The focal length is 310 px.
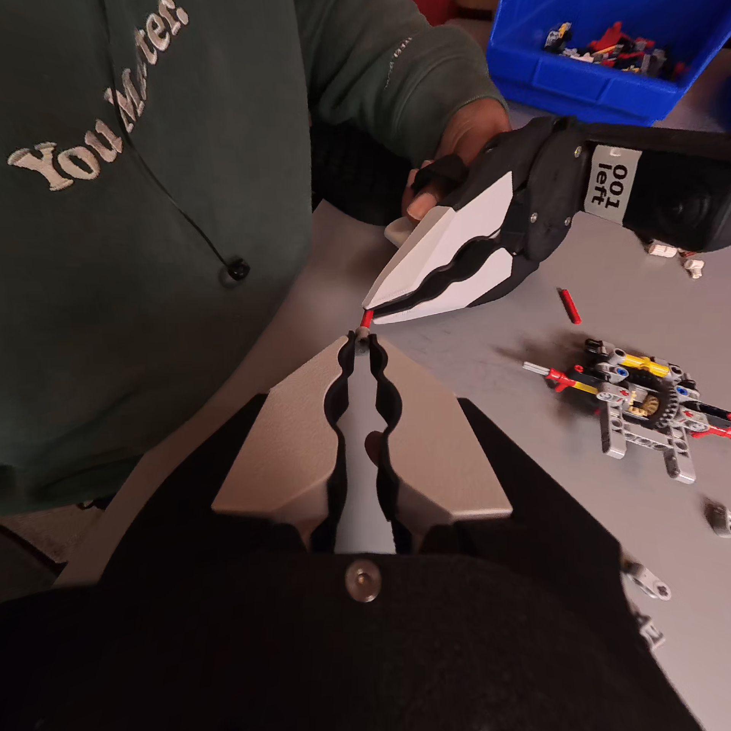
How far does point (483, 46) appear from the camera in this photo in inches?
18.24

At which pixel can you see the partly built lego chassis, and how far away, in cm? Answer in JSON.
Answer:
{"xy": [642, 399], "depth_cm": 18.5}

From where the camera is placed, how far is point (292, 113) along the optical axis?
224 mm

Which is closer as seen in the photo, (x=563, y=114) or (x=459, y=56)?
(x=459, y=56)

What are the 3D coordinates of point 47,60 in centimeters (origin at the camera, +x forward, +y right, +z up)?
(11.9, -12.3, 11.8)

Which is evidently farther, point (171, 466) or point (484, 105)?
point (484, 105)

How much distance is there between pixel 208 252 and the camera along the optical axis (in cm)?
18.9

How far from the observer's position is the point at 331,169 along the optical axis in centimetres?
29.3

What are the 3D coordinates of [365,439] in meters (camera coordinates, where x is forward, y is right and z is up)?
(0.191, 0.000, -0.046)

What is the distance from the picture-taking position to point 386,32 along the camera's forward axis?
24.8cm

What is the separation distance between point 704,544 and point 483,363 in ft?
0.484

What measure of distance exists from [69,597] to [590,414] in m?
0.304

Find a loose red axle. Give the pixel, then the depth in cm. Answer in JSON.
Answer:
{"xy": [570, 305], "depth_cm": 23.3}

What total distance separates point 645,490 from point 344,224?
293mm

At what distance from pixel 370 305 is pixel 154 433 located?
15.1 centimetres

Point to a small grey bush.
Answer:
(360, 335)

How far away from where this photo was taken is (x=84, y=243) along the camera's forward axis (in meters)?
0.145

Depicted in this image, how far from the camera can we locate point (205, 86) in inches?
6.77

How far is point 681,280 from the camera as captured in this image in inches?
9.81

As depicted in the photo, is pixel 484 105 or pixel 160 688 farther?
pixel 484 105
